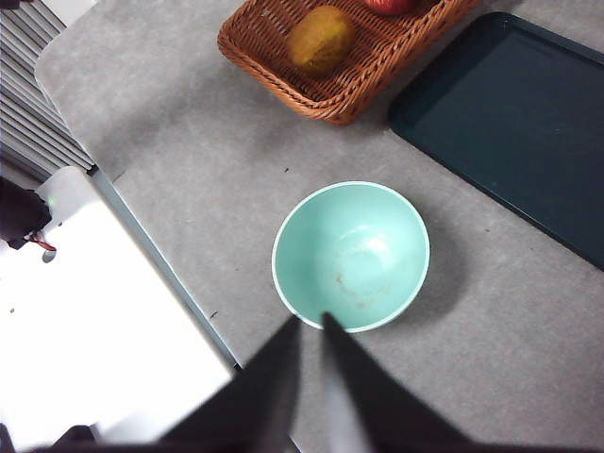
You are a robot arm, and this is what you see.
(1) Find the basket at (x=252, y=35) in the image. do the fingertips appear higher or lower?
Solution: lower
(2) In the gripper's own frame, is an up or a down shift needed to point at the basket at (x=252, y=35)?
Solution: up
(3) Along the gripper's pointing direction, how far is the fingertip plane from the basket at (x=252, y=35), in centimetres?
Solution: 41.5 centimetres
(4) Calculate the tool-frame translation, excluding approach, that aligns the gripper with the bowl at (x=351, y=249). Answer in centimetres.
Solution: 3.6 centimetres right / 8.2 centimetres down
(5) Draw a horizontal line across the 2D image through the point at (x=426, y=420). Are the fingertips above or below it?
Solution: above
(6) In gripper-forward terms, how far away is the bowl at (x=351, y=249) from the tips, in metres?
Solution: 0.234 metres
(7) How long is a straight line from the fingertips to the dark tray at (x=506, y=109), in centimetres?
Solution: 33.9 centimetres
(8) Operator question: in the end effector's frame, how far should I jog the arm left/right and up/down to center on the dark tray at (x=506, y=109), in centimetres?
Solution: 17.5 centimetres right / 3.1 centimetres up
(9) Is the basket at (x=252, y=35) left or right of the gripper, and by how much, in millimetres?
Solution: 63 millimetres left
